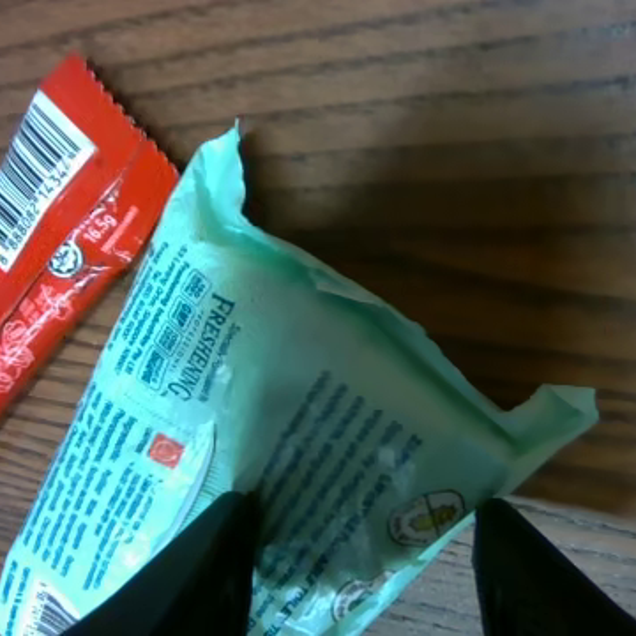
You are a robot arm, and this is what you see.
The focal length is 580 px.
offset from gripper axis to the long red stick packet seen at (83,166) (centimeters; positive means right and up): -5, 5
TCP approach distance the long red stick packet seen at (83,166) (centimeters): 4
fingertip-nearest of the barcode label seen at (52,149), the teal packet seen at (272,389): teal packet
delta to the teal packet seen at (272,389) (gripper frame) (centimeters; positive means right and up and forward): -2, 2, 1
